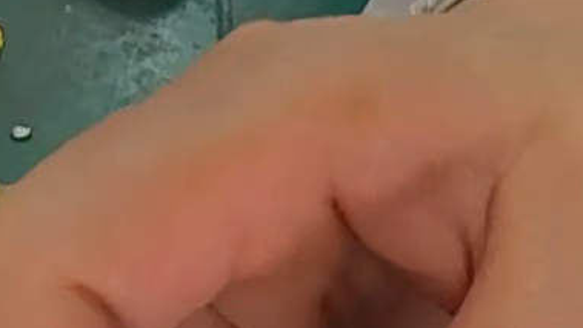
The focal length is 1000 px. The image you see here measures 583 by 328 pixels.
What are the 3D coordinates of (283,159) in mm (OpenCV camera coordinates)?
(-1, -1, 105)

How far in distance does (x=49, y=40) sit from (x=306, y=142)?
157 mm

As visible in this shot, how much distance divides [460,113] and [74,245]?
0.047m

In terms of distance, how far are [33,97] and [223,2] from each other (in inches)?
2.31

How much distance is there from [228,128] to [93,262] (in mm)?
21

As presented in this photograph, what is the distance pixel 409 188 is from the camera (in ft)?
0.372

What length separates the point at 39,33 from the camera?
0.815 ft

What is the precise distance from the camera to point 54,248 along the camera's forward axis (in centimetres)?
9.3

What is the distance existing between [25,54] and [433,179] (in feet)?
0.507

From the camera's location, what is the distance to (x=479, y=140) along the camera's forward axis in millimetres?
115

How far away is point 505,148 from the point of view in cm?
11.6

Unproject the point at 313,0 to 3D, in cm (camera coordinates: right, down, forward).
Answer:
(0.6, -4.5, 27.6)

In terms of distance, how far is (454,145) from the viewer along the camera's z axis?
0.115m

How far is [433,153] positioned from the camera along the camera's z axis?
0.373 ft

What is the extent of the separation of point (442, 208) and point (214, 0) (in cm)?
15.8

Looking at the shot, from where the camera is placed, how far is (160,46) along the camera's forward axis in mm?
250

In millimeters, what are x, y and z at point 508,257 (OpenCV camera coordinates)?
(23, 10, 109)

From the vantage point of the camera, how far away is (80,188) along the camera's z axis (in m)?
0.098
